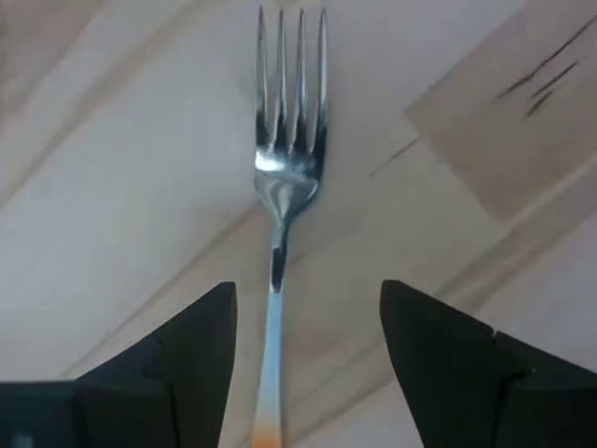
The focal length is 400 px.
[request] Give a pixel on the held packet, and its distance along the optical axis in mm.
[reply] I can't tell, because I don't see any held packet.
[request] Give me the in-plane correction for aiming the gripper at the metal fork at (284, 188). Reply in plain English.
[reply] Slide 6mm left and 21mm up.
